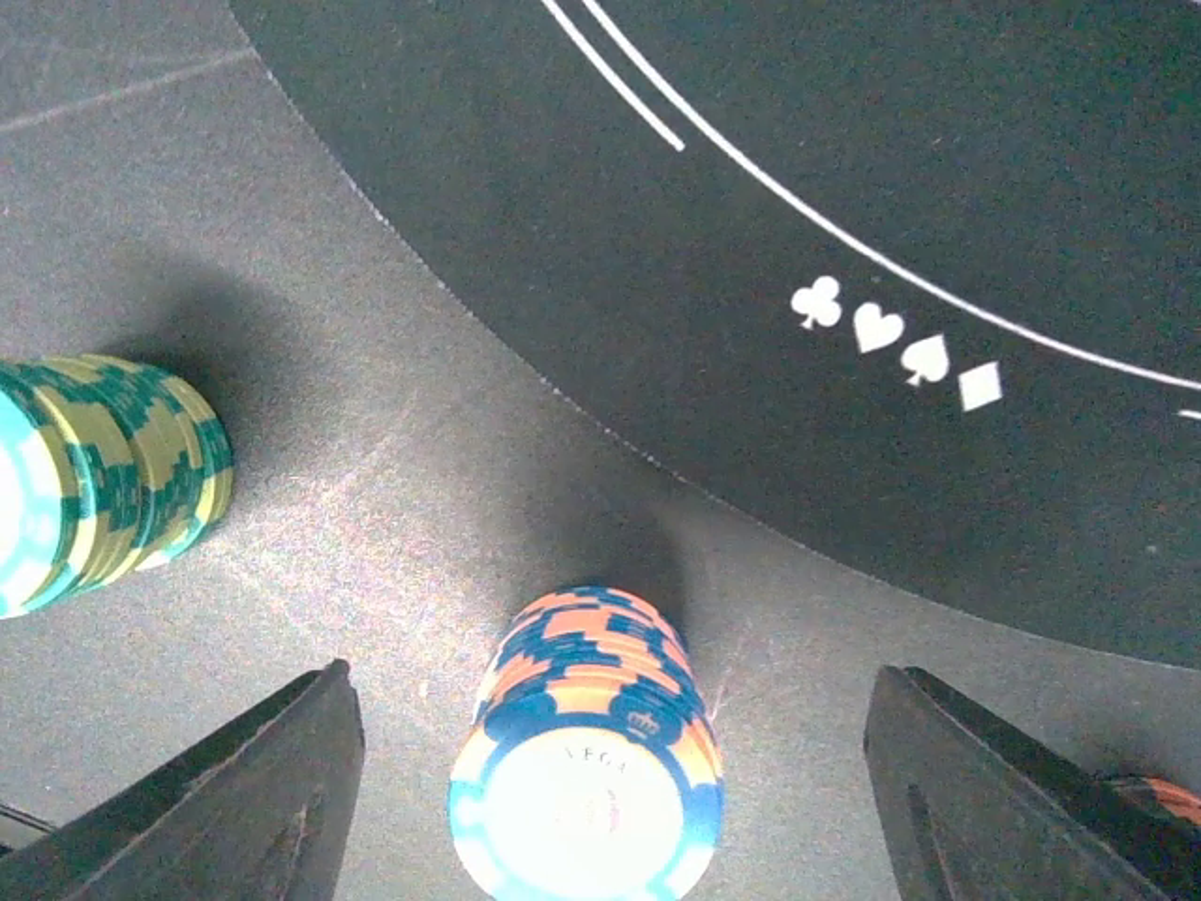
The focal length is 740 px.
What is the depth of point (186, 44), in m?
0.128
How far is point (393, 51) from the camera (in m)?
0.126
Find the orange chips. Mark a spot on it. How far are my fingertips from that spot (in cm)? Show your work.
Where the fingertips would meet: at (614, 708), depth ≈ 9.6 cm
Orange chips: at (586, 753), depth ≈ 10.2 cm
Forward = object depth − fingertip depth = 10.2 − 9.6 = 0.6 cm
Right of the fingertips ≈ -0.4 cm
Down from the fingertips ≈ 0.9 cm
Total distance = √(forward² + right² + down²) = √(0.6² + (-0.4)² + 0.9²) = 1.2 cm
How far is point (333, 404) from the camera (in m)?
0.139
